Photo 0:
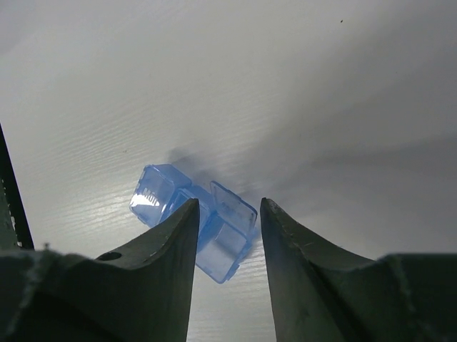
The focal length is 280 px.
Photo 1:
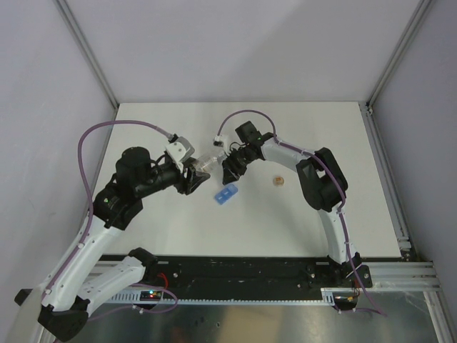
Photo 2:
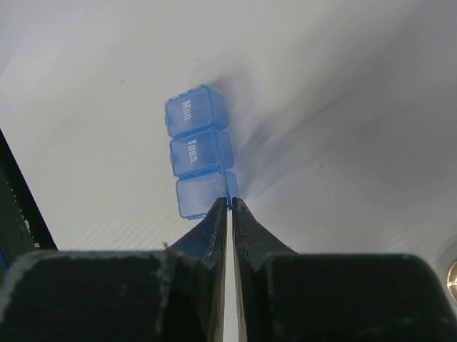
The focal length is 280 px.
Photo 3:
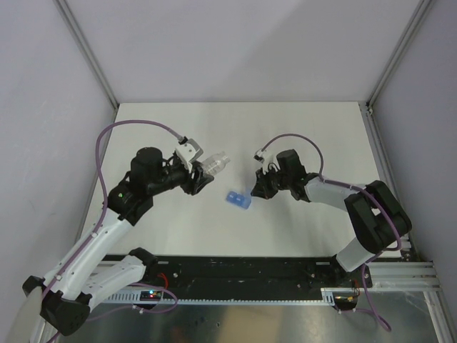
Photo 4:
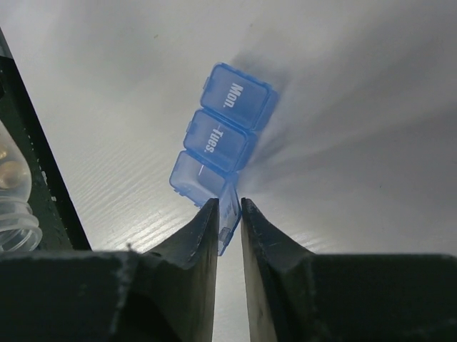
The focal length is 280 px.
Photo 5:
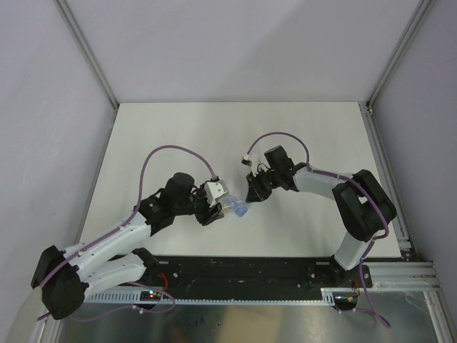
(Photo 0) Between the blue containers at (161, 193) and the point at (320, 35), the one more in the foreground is the point at (320, 35).
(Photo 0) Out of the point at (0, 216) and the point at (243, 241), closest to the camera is the point at (243, 241).
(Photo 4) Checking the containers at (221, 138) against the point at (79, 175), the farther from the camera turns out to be the point at (79, 175).
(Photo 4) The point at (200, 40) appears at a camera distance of nineteen centimetres.
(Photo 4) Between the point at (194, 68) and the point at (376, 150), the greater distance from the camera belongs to the point at (194, 68).
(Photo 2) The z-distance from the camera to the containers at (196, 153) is eighteen centimetres.
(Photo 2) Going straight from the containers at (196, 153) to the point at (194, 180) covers two centimetres.
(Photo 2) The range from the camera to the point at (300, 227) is eighteen centimetres.
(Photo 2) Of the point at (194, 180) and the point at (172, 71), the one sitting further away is the point at (172, 71).
